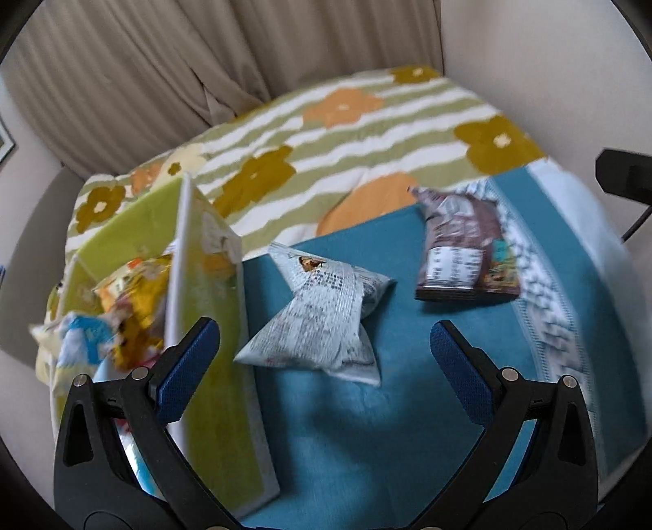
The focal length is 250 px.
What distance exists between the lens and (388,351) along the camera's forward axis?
0.628 ft

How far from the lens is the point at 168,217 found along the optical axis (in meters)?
0.236

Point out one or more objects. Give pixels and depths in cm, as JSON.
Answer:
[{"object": "green box", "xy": [233, 380], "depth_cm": 15.9}, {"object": "blue cloth", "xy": [387, 428], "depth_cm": 15.7}]

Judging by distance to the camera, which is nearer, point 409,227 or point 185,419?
point 185,419

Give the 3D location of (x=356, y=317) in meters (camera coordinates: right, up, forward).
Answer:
(0.019, -0.039, 0.149)

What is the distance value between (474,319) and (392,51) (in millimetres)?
1209

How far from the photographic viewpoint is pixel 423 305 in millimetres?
204

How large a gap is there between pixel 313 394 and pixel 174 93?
4.007 feet

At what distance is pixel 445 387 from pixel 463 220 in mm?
135

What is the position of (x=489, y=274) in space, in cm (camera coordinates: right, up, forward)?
(12.7, -1.6, 16.4)

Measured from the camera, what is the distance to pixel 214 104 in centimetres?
88.7

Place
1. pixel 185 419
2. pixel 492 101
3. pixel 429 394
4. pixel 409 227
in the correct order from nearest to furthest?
1. pixel 185 419
2. pixel 429 394
3. pixel 409 227
4. pixel 492 101

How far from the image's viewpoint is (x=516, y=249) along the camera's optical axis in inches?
8.20

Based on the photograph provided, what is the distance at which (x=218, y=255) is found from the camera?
0.692 ft

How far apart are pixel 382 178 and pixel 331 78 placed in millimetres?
745

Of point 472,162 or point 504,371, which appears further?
point 472,162

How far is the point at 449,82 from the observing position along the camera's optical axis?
27.87 inches

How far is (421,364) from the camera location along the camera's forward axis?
7.03 inches
